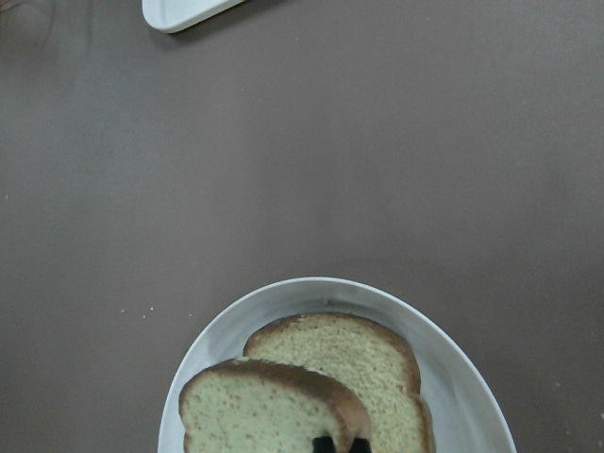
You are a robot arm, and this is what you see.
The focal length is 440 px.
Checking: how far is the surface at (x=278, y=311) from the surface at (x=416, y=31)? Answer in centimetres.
19.8
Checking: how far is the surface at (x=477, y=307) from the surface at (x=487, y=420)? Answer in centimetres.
5.7
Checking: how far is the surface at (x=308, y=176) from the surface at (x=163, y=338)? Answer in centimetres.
15.6
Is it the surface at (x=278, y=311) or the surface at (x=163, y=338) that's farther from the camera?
surface at (x=163, y=338)
